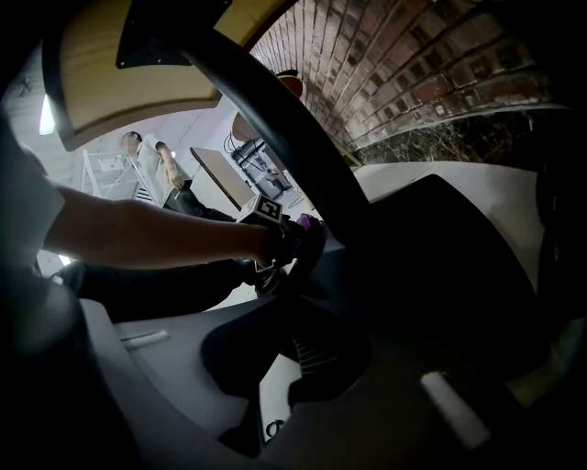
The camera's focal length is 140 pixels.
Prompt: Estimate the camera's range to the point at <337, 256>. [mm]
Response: 215 mm

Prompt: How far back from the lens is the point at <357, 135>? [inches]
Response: 27.4 in

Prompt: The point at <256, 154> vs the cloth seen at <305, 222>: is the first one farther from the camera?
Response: Yes

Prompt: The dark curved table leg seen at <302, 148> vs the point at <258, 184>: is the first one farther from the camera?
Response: No

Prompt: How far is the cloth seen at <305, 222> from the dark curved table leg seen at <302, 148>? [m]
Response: 0.258 m

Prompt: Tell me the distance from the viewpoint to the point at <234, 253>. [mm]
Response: 246 mm

